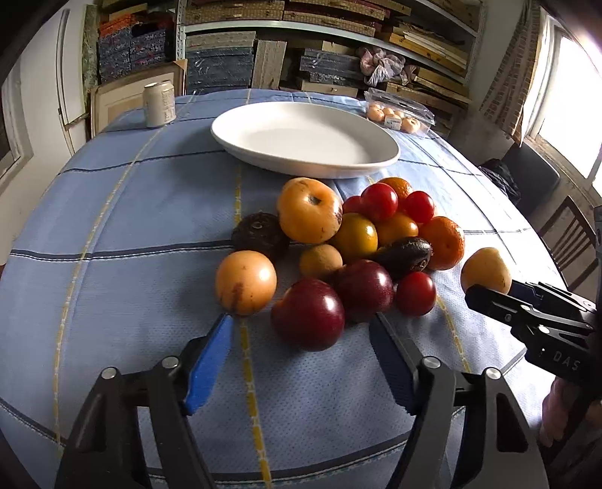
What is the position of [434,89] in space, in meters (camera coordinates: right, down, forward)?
(0.851, -1.073, 1.017)

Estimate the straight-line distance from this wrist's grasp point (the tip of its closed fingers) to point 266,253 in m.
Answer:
0.05

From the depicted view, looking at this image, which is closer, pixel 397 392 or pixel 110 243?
pixel 397 392

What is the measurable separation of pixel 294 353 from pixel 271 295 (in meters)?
0.04

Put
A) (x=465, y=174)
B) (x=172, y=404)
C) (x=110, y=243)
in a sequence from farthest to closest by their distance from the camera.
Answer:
(x=465, y=174) > (x=110, y=243) > (x=172, y=404)

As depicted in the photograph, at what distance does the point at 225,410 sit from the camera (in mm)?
103

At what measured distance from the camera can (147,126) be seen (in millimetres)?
321

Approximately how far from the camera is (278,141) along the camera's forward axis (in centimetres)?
29.6

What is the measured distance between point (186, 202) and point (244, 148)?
3.03 inches

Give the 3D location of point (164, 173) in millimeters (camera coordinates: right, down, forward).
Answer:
(-165, -99, 229)

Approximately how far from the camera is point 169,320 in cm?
13.0

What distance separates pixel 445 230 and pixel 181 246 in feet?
0.71

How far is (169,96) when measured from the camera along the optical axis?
11.72 inches

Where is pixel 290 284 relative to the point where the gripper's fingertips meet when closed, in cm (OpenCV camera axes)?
(-0.8, -1.5, 3.1)

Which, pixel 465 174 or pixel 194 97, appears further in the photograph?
pixel 194 97

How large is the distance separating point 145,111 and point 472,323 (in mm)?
569

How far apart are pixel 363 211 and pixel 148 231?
184 mm

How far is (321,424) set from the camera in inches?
4.11

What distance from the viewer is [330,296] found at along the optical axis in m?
0.12

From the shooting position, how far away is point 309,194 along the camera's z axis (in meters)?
0.15

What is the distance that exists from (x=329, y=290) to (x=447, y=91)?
1.74 m

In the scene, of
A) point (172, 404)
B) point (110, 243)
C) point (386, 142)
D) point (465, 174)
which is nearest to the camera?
point (172, 404)

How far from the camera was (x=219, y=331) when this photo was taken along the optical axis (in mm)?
94

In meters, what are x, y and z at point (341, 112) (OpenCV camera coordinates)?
(0.070, -0.256, 0.353)

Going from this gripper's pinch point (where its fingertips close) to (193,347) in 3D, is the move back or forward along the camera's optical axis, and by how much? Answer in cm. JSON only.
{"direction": "back", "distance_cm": 5.0}

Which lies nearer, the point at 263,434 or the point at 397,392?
the point at 397,392

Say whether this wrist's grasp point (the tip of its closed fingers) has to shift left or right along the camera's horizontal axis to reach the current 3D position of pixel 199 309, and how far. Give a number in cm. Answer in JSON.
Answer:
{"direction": "left", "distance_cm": 6.8}
